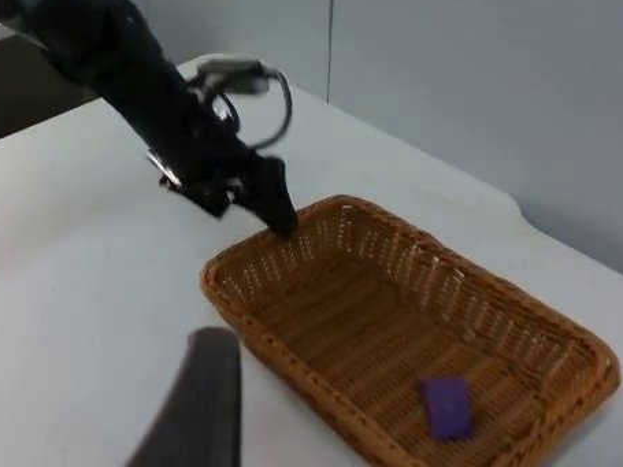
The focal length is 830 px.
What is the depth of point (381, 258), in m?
0.78
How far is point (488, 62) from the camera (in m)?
0.86
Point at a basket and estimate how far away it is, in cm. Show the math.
Location: (530, 358)
Opposite edges: (233, 245), (556, 444)
Span in the image = √((556 - 233)² + (444 - 245)²) = 379 px
Real span ≈ 29.8 cm
Distance from the camera = focal length × real span / span in the image = 830 × 29.8 / 379 = 65.3 cm
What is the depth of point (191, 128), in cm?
66.9
